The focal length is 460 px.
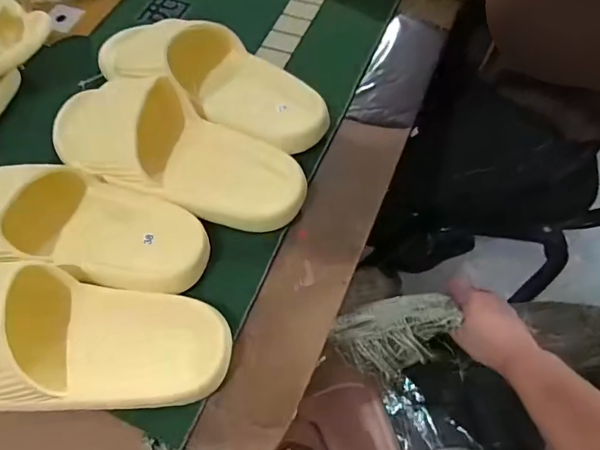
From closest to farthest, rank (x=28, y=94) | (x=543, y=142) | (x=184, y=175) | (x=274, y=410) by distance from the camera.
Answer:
(x=274, y=410)
(x=184, y=175)
(x=28, y=94)
(x=543, y=142)

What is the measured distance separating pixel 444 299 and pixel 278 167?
0.270 meters

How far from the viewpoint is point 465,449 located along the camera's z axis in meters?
0.582

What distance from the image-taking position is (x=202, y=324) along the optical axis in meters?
0.340

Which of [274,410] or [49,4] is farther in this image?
[49,4]

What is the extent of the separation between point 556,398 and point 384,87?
13.70 inches

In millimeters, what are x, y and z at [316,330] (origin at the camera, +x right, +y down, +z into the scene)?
(13, 86, 375)

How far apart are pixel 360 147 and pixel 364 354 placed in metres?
0.206

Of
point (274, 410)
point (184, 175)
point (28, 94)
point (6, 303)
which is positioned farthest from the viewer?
point (28, 94)

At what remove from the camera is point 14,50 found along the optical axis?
17.62 inches

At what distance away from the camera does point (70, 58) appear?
20.75 inches

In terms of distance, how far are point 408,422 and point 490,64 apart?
486 millimetres

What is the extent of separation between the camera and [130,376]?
32.7 cm

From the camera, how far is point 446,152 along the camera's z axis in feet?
2.367

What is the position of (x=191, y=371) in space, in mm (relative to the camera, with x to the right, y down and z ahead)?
(-80, 107, 328)

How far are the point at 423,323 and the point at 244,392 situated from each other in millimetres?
238

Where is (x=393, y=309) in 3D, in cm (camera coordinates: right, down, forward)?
(9.4, 8.8, 48.3)

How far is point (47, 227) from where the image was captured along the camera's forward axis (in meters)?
0.367

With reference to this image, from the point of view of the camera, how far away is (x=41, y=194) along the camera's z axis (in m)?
0.364

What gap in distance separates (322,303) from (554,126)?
0.444 m

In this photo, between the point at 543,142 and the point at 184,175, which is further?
the point at 543,142

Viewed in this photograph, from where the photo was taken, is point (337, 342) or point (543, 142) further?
point (543, 142)

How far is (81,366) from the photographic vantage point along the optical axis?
0.325 meters
